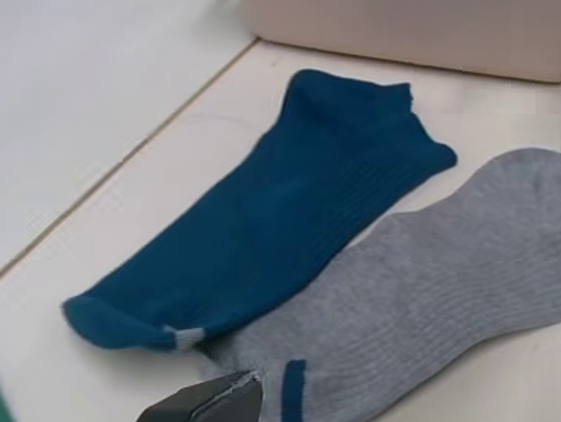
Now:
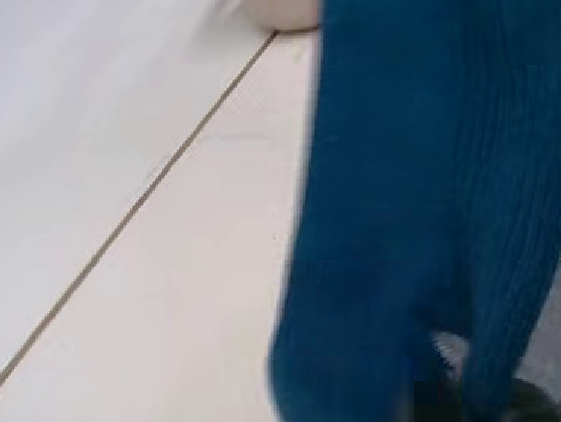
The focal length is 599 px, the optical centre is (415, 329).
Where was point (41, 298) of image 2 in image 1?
[53, 199]
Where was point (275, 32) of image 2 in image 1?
[259, 38]
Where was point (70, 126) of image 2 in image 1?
[88, 71]
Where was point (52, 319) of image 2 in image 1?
[60, 216]
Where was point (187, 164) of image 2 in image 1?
[175, 127]
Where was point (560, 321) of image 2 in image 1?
[376, 285]
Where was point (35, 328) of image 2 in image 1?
[47, 220]
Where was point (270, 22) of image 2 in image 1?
[259, 32]
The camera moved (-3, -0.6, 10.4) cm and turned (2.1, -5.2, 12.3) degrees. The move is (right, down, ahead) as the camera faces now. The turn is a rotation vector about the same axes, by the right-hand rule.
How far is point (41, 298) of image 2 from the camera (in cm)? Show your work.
Same point in image 1: (53, 199)
Lens distortion: small
With the camera's turn undone = (53, 199) rotated by (-2.1, 5.2, -12.3) degrees = (109, 297)
Shift in x = 109 − 41 = 68 px
Pixels from centre = 109 − 415 = -306 px
Depth = (focal length × move right − pixels from centre × move ahead) ÷ shift = (599 × (-3) − (-306) × 10.4) ÷ 68 = (-1797 − (-3182.4)) ÷ 68 = 1385.4 ÷ 68 = 20.4 cm
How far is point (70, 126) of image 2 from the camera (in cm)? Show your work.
Same point in image 1: (88, 71)
Lens distortion: small
With the camera's turn undone = (88, 71) rotated by (-2.1, 5.2, -12.3) degrees = (117, 173)
Shift in x = 117 − 70 = 47 px
Pixels from centre = 117 − 415 = -298 px
Depth = (focal length × move right − pixels from centre × move ahead) ÷ shift = (599 × (-3) − (-298) × 10.4) ÷ 47 = (-1797 − (-3099.2)) ÷ 47 = 1302.2 ÷ 47 = 27.7 cm
